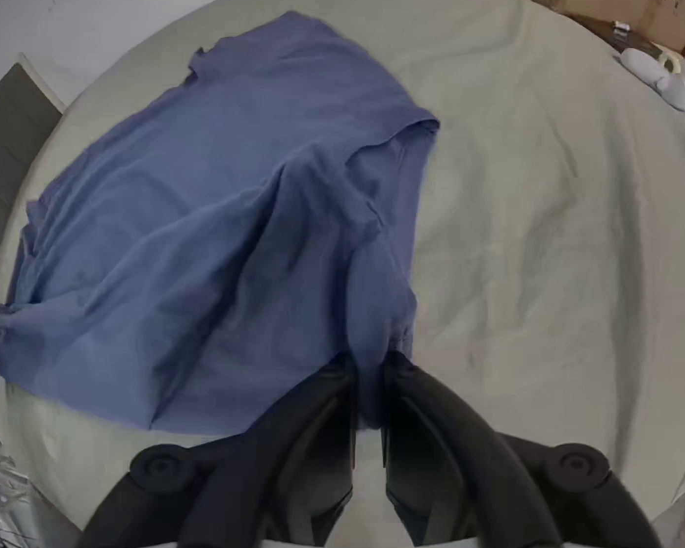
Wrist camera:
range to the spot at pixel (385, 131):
17 cm
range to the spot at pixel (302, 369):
13 cm
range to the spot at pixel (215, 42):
31 cm
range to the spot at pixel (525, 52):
18 cm
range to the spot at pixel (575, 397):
10 cm
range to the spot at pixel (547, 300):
12 cm
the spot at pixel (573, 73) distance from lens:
16 cm
